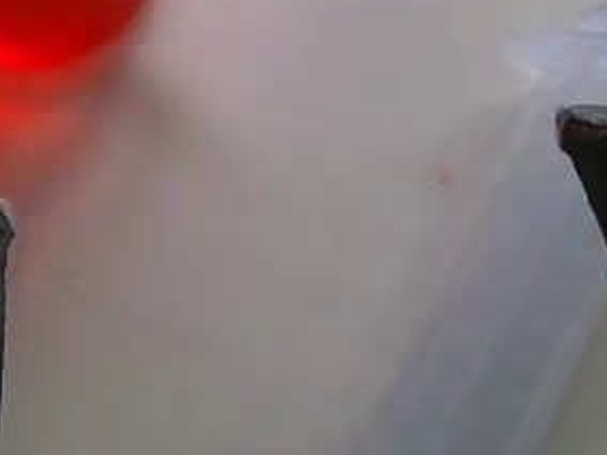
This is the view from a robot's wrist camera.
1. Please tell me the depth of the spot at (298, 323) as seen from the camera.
0.206 metres
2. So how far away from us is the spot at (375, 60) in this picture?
0.221 metres
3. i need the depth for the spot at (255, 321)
0.208 metres
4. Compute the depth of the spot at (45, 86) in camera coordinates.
0.234 metres
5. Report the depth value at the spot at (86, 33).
0.237 metres
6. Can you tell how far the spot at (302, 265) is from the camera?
0.210 metres
